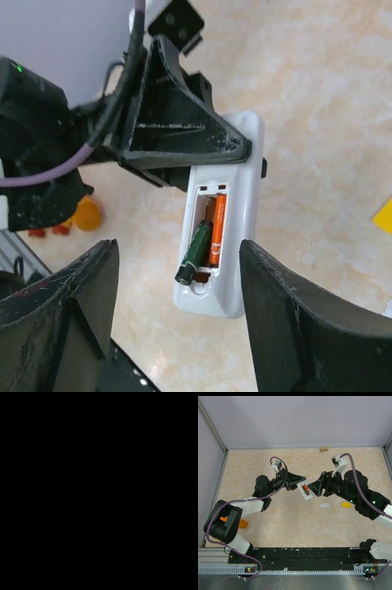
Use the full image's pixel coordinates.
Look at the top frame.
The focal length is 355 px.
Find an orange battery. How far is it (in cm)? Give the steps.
Pixel: (217, 231)
Opposite edges: (213, 266), (221, 194)
Span in the image = sqrt((221 - 213)^2 + (266 - 194)^2) = 72 px
Actual span ≈ 4.4 cm
Depth = focal length * actual span / span in the image = 355 * 4.4 / 72 = 21.7 cm
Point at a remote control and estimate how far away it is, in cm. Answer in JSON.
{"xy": [231, 273], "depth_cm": 20.3}
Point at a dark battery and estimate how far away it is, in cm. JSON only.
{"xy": [193, 254], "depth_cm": 21.0}
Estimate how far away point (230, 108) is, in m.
0.568
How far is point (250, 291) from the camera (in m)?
0.124
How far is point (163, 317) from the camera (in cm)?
49.2
